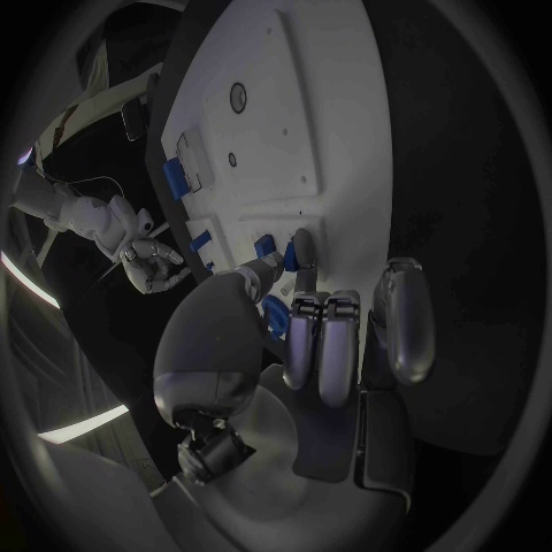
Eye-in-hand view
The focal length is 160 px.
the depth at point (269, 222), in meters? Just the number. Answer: 0.154
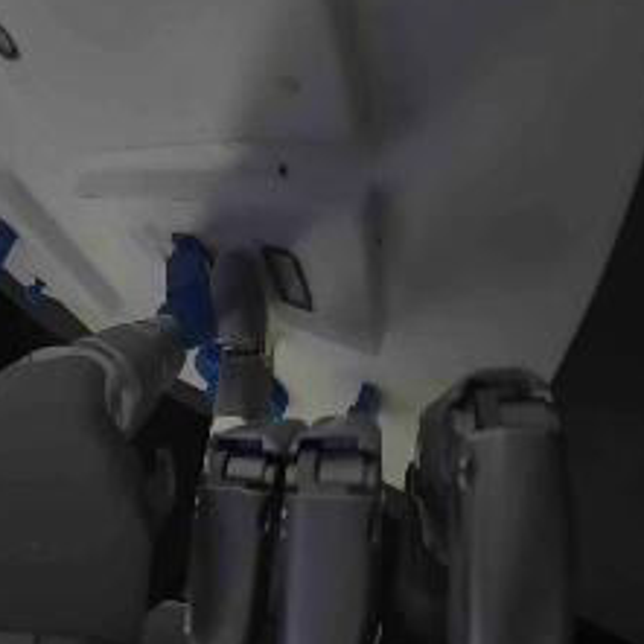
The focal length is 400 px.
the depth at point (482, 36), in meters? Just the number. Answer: 0.058
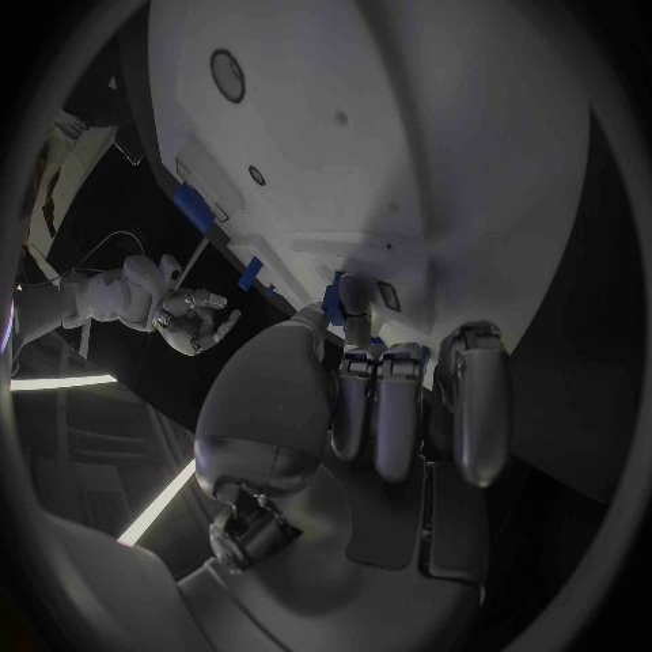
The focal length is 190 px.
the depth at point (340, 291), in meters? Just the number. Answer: 0.120
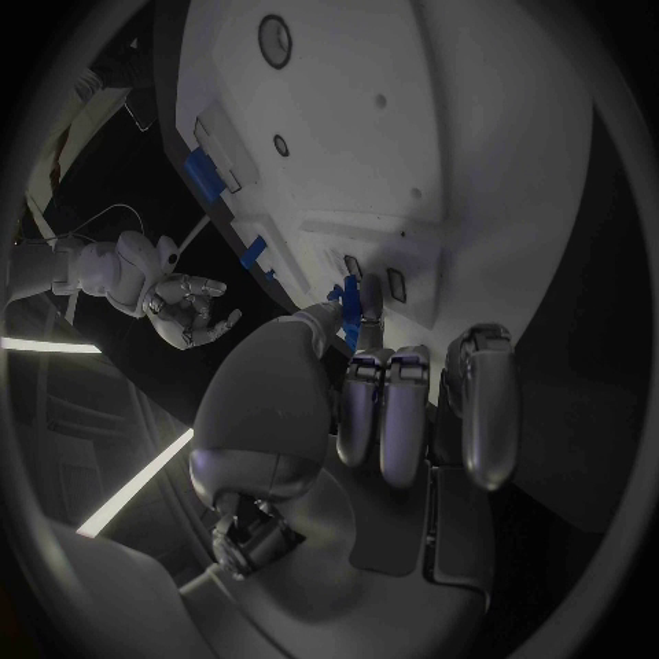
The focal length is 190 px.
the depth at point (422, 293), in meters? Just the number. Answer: 0.100
